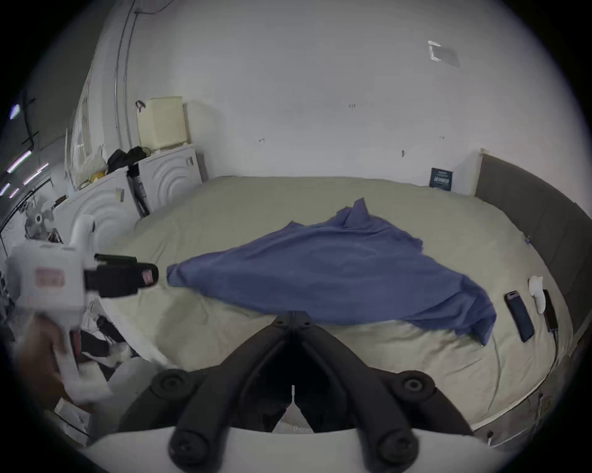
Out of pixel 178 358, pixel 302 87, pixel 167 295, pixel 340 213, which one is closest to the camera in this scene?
pixel 178 358

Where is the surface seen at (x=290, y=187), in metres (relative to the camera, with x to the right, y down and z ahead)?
(-0.029, -0.264, 0.905)

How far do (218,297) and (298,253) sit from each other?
20.3 centimetres

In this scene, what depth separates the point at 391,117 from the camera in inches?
32.06

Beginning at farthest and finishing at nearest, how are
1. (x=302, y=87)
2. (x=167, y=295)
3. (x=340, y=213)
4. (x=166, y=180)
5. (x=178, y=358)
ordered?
(x=166, y=180)
(x=302, y=87)
(x=340, y=213)
(x=167, y=295)
(x=178, y=358)

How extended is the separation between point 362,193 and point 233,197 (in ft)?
2.07

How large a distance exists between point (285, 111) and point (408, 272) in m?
1.19

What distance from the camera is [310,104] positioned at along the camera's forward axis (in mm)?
923

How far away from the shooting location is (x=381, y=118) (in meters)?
0.84

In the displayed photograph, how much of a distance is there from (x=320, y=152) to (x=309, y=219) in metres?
0.73

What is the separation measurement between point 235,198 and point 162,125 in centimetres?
105.4

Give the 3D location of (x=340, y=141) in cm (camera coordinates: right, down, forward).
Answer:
(28.6, -62.1, 100.6)

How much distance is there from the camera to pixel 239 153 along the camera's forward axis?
1.26 metres

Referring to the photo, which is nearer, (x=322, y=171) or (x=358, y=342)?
(x=358, y=342)

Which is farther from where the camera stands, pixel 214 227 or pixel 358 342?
pixel 214 227

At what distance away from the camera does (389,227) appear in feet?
1.55

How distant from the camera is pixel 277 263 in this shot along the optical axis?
0.38 metres

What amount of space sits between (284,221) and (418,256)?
1.329 ft

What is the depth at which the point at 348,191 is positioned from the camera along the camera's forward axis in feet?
2.64

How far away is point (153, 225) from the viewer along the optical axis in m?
0.67

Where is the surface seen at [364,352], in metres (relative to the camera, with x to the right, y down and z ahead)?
(0.105, 0.178, 0.219)

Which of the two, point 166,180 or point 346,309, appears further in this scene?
point 166,180

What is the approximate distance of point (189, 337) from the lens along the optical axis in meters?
0.25
